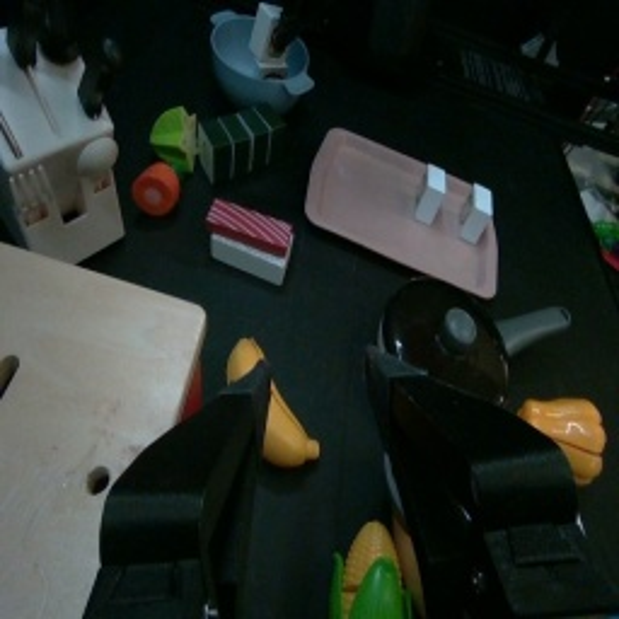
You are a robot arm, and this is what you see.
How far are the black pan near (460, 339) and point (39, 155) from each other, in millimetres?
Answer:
346 mm
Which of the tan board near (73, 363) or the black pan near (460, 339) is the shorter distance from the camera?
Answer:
the tan board
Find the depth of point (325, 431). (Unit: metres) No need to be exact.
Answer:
0.34 m
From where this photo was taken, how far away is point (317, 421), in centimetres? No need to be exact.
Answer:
34 cm
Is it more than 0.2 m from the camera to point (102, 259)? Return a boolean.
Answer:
true
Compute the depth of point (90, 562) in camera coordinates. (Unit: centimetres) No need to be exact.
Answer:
17 cm
